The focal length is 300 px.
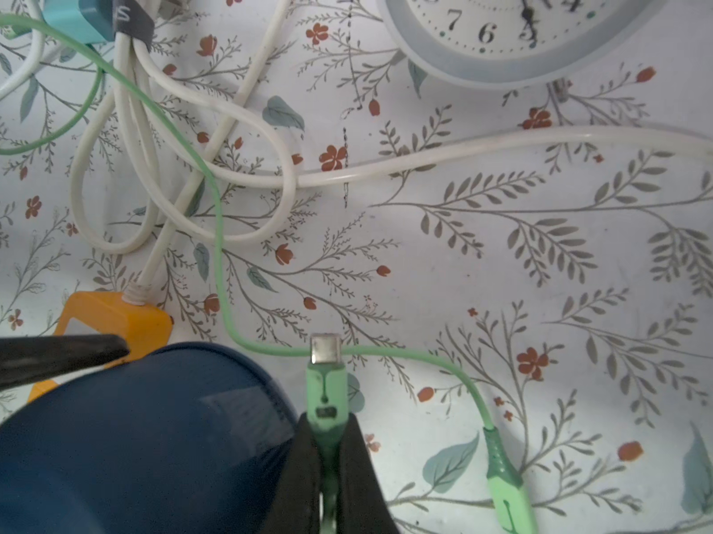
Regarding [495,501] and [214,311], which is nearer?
[495,501]

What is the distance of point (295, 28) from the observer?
0.19 m

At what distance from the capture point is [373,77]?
0.18 m

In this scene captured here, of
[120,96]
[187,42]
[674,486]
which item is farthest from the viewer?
[187,42]

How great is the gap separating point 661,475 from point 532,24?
185mm

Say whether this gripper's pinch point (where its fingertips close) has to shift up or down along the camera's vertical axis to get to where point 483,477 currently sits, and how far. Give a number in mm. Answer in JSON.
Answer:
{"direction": "down", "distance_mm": 43}

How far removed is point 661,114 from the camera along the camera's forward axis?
0.516 feet

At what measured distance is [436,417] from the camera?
0.504 feet

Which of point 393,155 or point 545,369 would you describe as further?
point 393,155

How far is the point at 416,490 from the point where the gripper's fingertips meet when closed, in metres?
0.09

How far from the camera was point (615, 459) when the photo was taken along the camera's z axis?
0.14 metres

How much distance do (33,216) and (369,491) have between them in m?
0.30

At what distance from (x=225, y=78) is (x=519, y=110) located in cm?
18.3

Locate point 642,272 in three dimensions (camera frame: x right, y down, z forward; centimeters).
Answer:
(12.9, 0.2, 15.0)

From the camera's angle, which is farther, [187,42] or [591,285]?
[187,42]

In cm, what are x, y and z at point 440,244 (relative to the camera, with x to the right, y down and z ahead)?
(4.3, -1.1, 16.3)

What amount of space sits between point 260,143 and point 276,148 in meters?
0.03

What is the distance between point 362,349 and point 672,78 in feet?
0.64

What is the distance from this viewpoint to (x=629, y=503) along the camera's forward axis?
0.461 feet

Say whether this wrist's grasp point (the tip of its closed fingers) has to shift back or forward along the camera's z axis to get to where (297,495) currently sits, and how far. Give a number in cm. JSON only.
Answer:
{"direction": "back", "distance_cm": 3.2}

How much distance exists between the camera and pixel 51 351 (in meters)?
0.09

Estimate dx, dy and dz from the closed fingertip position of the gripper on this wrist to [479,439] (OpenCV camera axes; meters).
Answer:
(0.067, 0.028, 0.055)

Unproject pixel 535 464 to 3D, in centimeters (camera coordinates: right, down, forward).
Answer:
(8.0, 8.4, 14.6)

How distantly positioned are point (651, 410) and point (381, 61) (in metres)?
0.21

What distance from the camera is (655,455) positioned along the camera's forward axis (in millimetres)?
141

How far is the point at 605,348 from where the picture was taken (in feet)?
0.49

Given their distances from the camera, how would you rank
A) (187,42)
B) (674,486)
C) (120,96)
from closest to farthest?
(674,486), (120,96), (187,42)
